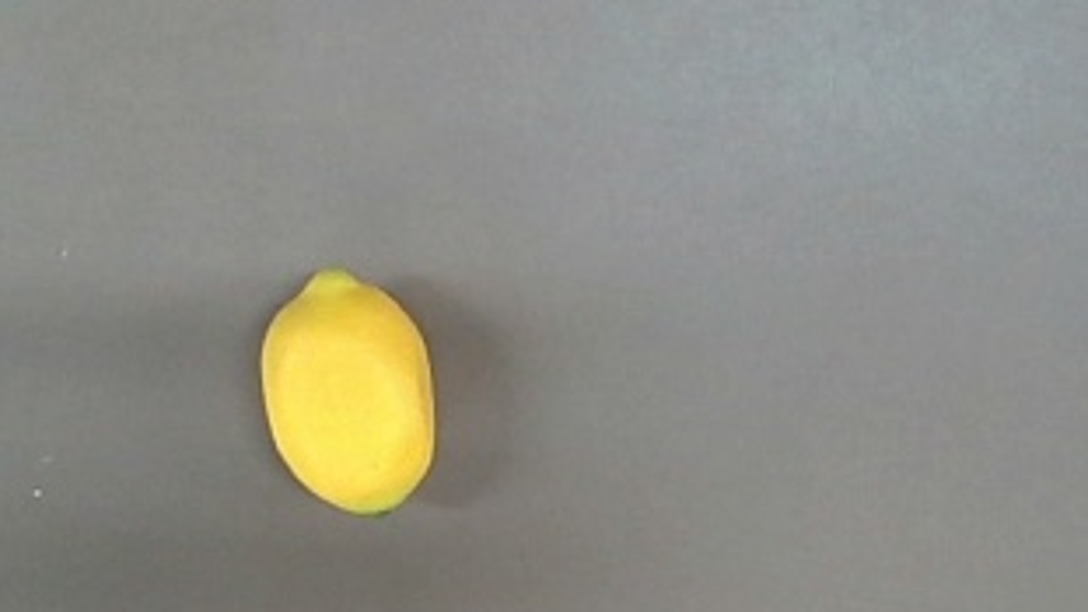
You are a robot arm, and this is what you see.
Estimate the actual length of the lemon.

3.4 in

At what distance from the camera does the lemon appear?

18.9 in

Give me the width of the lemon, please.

2.3 in

